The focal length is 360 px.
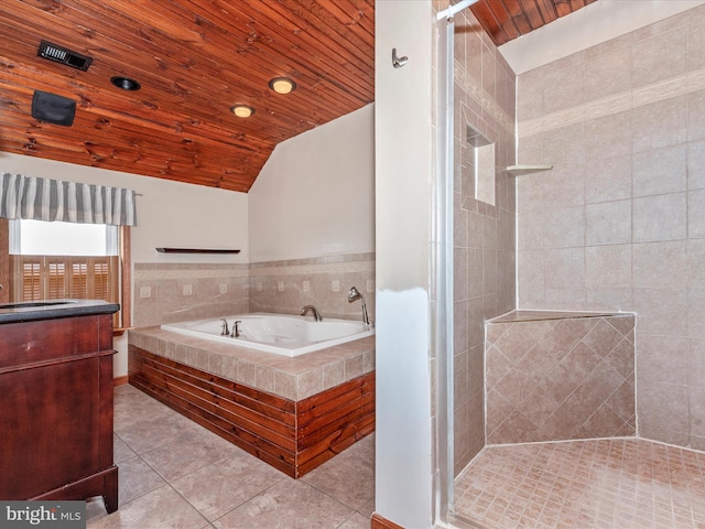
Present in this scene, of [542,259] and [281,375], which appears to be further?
[542,259]

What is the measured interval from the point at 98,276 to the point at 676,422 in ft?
14.8

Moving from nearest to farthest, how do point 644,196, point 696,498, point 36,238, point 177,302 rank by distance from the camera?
1. point 696,498
2. point 644,196
3. point 36,238
4. point 177,302

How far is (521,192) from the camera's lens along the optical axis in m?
2.62

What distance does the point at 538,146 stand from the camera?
8.44 feet

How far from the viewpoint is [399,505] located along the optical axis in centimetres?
140

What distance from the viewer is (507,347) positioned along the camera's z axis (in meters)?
2.08

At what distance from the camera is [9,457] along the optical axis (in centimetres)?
134

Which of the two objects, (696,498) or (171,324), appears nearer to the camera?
(696,498)

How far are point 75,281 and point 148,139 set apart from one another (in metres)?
1.44

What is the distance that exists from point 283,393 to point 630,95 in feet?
8.99

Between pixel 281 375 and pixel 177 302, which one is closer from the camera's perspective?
pixel 281 375

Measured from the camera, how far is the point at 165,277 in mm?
3789

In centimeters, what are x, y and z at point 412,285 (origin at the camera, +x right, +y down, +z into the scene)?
(23, 8, 135)

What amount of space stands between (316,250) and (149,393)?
1.97 m

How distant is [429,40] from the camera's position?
1312 millimetres

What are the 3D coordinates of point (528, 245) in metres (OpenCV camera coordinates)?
(1.26, -0.14, 2.59)

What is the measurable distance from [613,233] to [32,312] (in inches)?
120

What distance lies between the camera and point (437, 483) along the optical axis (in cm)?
136

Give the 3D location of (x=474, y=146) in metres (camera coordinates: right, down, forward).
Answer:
(0.71, -0.69, 2.11)

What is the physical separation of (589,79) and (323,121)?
2234 millimetres

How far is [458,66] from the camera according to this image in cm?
179

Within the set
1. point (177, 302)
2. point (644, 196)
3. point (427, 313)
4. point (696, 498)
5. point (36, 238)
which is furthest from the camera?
point (177, 302)
